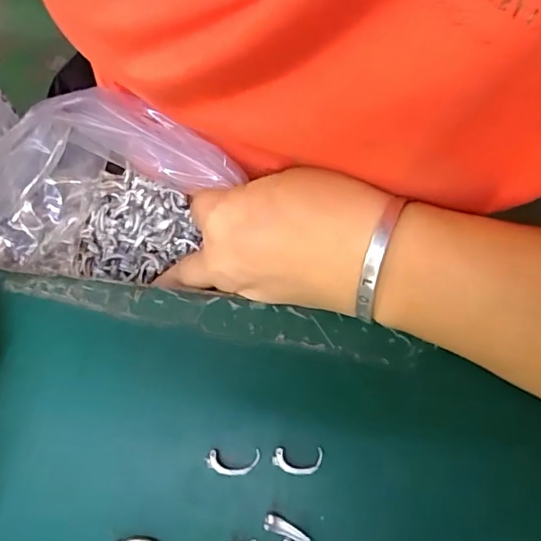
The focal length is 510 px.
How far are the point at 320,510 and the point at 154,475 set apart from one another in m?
0.074

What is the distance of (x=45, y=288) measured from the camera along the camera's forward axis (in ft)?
0.842

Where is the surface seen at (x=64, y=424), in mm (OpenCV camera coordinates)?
(-95, 71, 237)

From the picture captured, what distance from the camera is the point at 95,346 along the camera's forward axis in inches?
9.77

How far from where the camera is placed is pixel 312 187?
22.1 cm

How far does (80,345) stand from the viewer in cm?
24.8

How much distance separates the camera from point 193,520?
22.0 cm

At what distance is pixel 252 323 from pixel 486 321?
0.344ft

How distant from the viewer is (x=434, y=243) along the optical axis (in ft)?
0.647

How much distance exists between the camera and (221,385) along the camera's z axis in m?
0.240

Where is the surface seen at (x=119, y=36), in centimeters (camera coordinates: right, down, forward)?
(-6.5, -10.1, 22.1)

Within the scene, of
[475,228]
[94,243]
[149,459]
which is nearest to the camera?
[475,228]

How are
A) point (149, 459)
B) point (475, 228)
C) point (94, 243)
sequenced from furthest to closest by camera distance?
1. point (94, 243)
2. point (149, 459)
3. point (475, 228)

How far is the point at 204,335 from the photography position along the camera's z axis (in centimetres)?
24.7

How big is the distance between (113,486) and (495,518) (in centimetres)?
16.5

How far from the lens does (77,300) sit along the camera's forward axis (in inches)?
9.99

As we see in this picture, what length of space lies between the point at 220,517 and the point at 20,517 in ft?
0.285

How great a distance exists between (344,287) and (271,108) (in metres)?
0.083

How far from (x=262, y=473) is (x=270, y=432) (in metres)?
0.017

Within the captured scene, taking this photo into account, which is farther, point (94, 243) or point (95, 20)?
point (94, 243)

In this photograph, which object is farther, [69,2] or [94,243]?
[94,243]

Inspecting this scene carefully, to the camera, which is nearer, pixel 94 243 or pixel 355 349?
pixel 355 349

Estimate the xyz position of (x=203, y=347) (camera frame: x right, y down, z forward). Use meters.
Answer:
(-0.032, 0.037, 0.245)
